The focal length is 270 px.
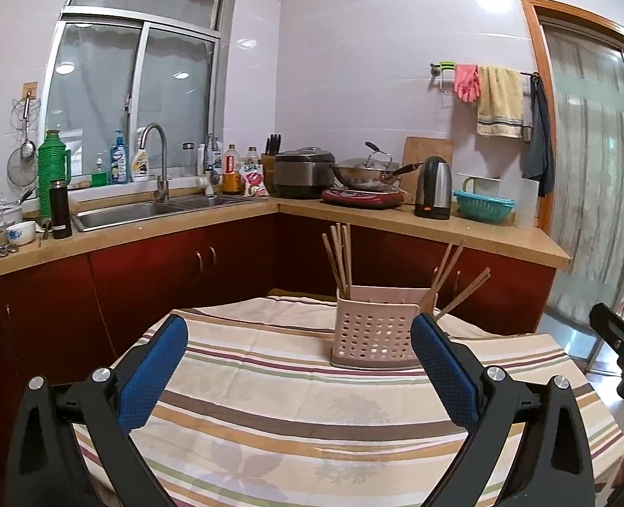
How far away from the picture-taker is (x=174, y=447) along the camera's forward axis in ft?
0.888

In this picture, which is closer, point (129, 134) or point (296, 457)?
point (296, 457)

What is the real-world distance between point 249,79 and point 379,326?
5.660ft

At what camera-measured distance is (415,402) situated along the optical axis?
38.7 centimetres

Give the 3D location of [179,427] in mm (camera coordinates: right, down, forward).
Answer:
(-192, 262, 307)

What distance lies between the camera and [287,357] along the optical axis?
0.502 m

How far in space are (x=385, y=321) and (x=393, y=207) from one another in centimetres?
82.0

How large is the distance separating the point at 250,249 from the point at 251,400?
0.750 m

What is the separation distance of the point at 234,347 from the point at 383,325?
0.968 ft

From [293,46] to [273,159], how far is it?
97.5 centimetres

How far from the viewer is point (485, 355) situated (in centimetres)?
48.2

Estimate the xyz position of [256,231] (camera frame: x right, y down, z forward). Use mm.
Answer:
(-226, -90, 1081)

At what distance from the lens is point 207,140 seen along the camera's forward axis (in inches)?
50.62

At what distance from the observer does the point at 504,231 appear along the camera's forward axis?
0.824 meters

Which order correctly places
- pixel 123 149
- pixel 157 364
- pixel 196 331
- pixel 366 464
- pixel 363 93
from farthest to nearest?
pixel 363 93 → pixel 123 149 → pixel 196 331 → pixel 366 464 → pixel 157 364

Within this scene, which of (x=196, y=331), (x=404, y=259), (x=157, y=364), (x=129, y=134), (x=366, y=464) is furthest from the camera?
(x=129, y=134)

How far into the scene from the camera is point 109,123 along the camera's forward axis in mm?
1013

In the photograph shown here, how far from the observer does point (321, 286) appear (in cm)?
112.7

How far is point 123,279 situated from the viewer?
2.155 ft

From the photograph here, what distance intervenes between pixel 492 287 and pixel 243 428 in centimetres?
78.8

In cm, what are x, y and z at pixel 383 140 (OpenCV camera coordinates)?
(40.0, -61.9, 137.5)

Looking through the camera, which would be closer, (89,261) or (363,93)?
(89,261)

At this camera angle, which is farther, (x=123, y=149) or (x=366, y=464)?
(x=123, y=149)
